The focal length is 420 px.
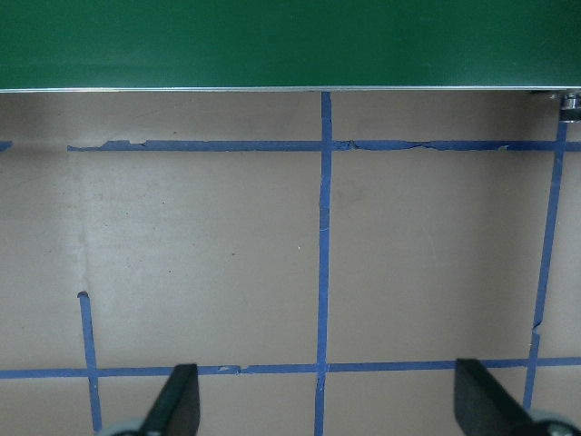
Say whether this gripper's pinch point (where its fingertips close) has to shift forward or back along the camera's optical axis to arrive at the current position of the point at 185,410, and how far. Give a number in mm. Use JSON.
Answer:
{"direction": "back", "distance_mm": 31}

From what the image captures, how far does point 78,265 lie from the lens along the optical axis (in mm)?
430

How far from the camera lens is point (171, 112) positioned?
40.2cm

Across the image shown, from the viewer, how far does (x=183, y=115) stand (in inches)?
15.87

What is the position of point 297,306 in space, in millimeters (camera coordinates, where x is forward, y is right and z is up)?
(449, 6, -93)

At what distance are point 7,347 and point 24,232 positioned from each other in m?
0.13

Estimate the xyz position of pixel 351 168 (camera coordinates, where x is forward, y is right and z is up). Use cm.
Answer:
(42.1, 6.0, 5.1)

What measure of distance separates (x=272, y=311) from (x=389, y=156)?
201 millimetres

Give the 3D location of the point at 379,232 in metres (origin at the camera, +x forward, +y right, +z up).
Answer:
(0.436, 0.091, -0.013)

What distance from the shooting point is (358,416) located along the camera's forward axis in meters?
0.48

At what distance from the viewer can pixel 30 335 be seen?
0.44 m

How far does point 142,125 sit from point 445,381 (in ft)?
1.39

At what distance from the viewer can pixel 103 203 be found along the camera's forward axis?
16.47 inches

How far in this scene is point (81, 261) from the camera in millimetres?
429

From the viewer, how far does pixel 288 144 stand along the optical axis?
41.3cm

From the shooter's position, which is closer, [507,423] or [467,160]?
[507,423]

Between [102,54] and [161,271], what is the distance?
0.694 feet

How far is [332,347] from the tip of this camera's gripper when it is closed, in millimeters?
312

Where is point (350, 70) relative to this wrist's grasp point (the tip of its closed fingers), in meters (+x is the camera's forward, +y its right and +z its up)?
(0.171, 0.034, 0.175)

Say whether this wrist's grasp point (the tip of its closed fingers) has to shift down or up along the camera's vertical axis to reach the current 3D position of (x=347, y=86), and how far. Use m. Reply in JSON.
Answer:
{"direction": "up", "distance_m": 0.163}

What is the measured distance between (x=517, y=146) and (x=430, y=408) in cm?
30.2

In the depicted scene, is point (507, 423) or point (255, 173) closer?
point (507, 423)

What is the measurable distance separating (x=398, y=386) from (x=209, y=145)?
0.33 metres

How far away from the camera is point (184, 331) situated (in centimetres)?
44.9

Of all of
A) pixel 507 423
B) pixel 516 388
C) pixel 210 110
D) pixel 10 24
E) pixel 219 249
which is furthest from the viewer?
pixel 516 388

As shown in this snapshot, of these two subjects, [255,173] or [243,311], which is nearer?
[255,173]

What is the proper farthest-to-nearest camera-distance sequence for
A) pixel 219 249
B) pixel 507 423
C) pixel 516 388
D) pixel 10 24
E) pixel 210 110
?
1. pixel 516 388
2. pixel 219 249
3. pixel 210 110
4. pixel 10 24
5. pixel 507 423
